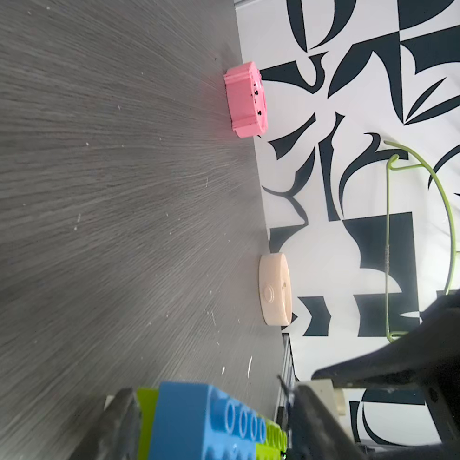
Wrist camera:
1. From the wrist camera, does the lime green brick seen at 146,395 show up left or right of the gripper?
Left, as far as I can tell.
